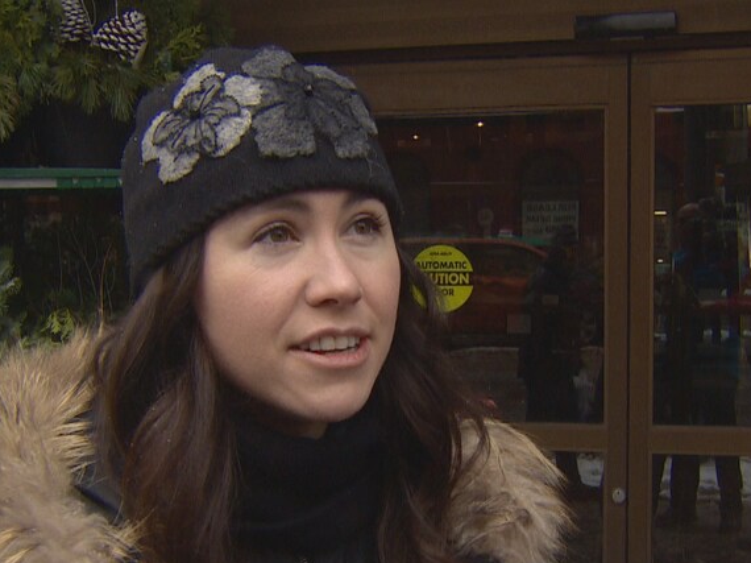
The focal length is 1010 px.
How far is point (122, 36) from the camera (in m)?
2.719
